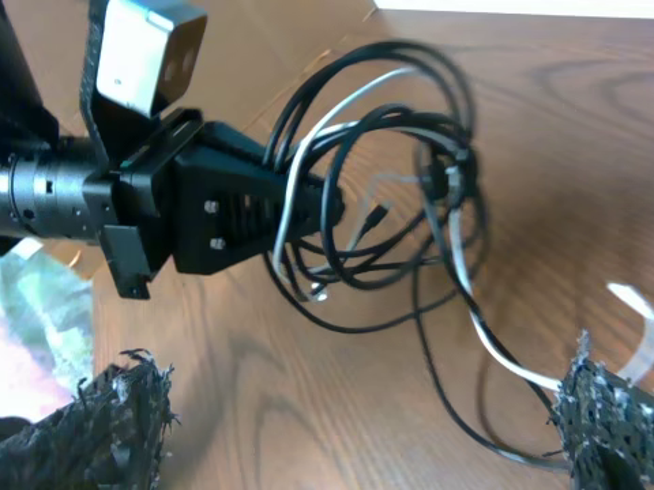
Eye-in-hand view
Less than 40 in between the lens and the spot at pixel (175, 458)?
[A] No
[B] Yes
B
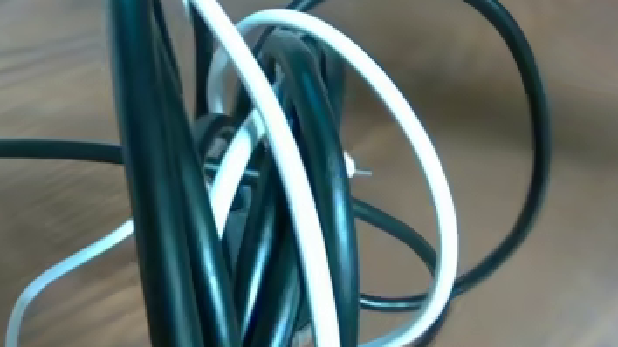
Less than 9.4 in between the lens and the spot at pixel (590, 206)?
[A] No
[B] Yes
A
